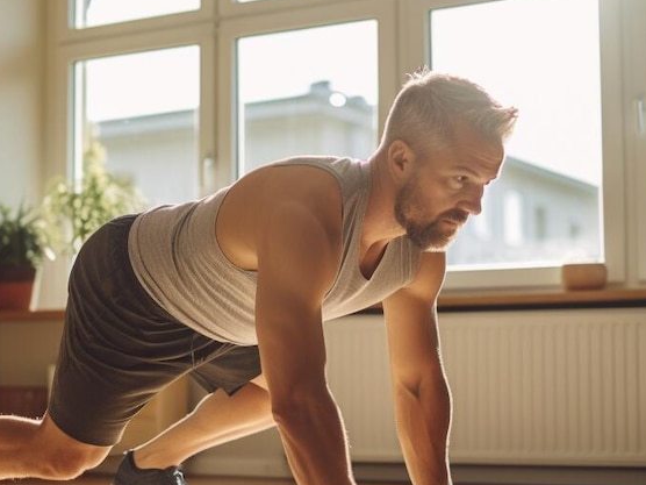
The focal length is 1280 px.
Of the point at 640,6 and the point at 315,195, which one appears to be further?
the point at 640,6

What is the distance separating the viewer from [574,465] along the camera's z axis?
4400 millimetres

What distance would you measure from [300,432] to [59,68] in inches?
162

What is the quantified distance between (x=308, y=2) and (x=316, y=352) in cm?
343

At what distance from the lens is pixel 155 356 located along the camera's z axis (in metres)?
2.28

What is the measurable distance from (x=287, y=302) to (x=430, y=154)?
36cm

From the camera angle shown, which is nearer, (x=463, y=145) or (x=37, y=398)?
(x=463, y=145)

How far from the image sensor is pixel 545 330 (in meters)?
4.45

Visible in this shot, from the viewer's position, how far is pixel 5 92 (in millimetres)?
5492

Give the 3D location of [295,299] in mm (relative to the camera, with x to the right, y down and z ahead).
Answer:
(-41, 86, 1917)

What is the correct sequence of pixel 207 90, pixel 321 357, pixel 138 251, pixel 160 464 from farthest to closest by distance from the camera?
pixel 207 90 → pixel 160 464 → pixel 138 251 → pixel 321 357

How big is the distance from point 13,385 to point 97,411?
311cm

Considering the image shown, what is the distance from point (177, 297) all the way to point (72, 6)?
3.80 metres

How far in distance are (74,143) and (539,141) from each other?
2122 mm

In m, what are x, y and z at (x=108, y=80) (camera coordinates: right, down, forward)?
(-0.95, -0.72, 5.63)

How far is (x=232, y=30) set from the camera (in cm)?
531

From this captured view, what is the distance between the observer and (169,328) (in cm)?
227

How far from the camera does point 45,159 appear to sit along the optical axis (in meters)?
5.70

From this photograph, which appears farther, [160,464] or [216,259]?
[160,464]

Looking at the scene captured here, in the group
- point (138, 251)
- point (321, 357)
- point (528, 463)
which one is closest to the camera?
point (321, 357)

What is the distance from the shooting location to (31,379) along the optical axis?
5.38m

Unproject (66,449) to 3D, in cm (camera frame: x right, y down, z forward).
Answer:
(-47, 38, 231)

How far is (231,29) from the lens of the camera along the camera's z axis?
531 cm
